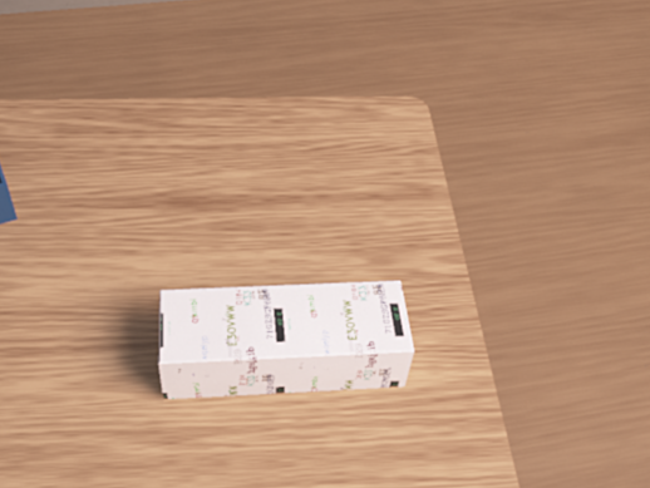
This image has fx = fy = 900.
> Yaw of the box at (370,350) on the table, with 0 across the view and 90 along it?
6 deg
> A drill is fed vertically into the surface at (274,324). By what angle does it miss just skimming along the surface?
90 deg
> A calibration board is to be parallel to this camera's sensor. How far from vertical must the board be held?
50 deg
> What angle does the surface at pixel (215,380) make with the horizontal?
90 deg
